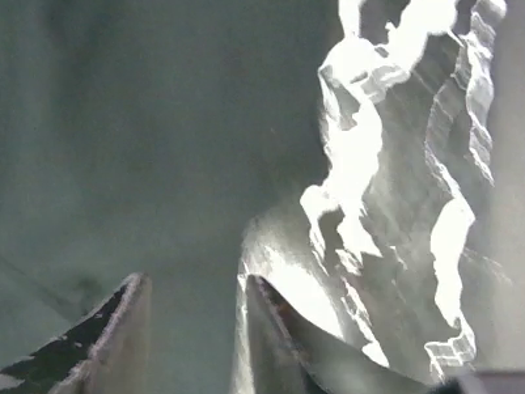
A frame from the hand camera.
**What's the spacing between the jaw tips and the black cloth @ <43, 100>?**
About 10.7 cm

